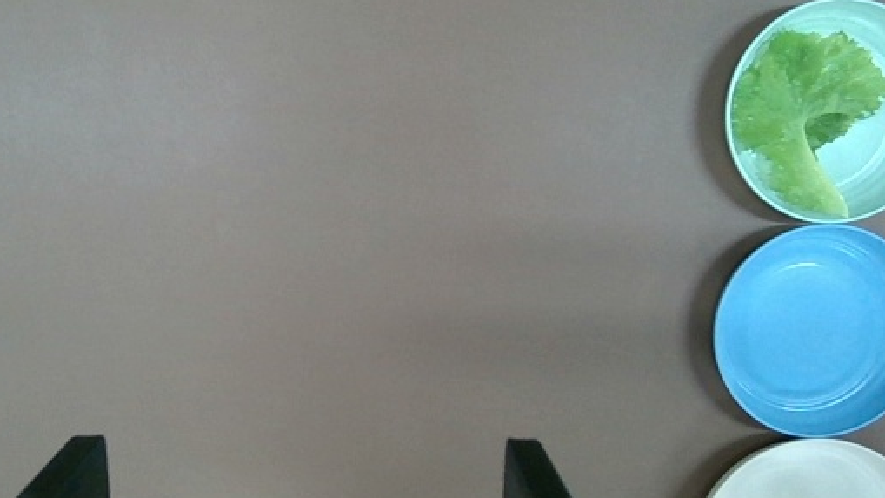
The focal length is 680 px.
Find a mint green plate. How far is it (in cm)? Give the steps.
Position in the image: (861, 161)
Edge pixels: (811, 2), (811, 222)
Size in pixels = 222 − 2 = 220 px
Actual size ≈ 19.3 cm
Distance = focal length × actual size ÷ size in pixels = 680 × 19.3 ÷ 220 = 59.7 cm
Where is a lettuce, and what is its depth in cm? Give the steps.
Position in the image: (812, 84)
Edge pixels: (777, 193), (832, 34)
Size in pixels = √((832 − 777)² + (193 − 34)²) = 168 px
Actual size ≈ 14.8 cm
Distance = focal length × actual size ÷ size in pixels = 680 × 14.8 ÷ 168 = 59.9 cm
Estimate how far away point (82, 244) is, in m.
0.621
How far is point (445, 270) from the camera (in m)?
0.626
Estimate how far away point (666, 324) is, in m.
0.633
